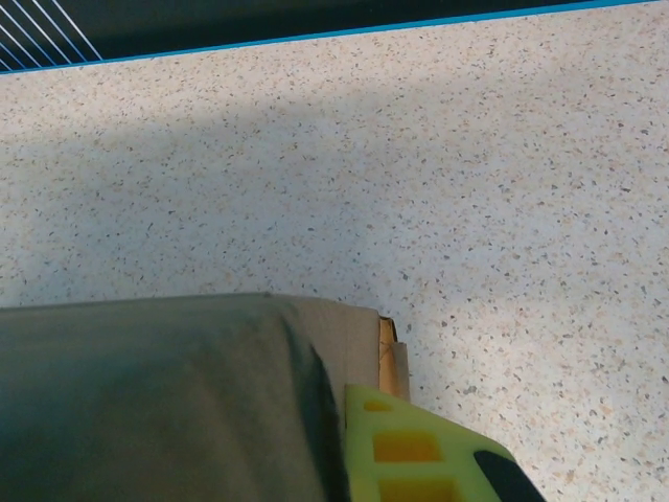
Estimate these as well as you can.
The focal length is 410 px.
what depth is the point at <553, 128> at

It's about 27.5 cm away.

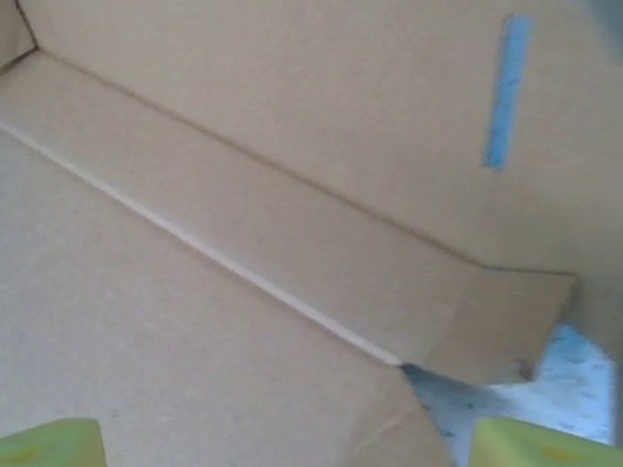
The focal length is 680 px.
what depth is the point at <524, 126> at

It's about 20.0 cm away.

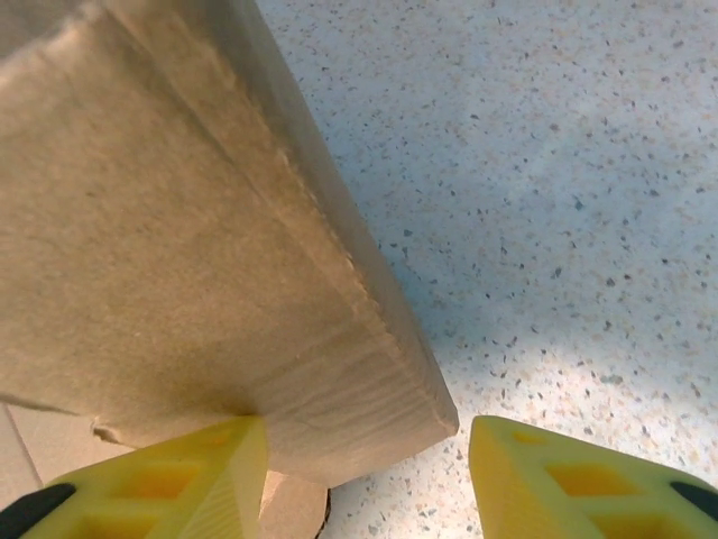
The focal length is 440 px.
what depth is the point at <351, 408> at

It's about 10.9 cm away.

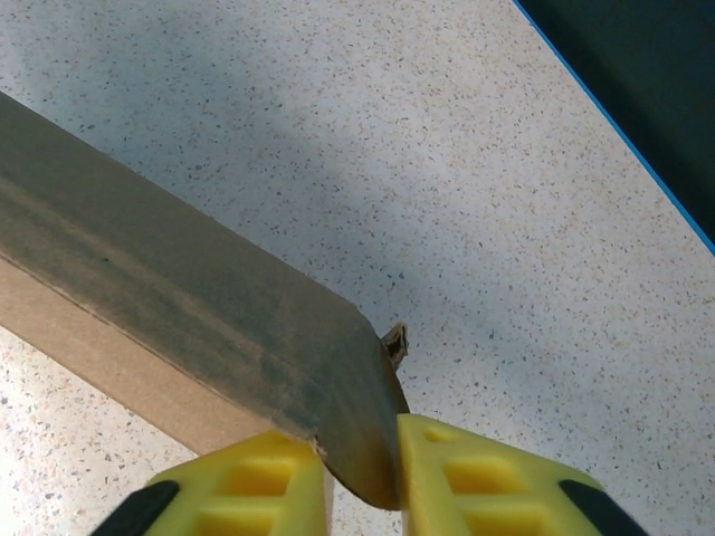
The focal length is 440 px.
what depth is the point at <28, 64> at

It's about 33.2 cm away.

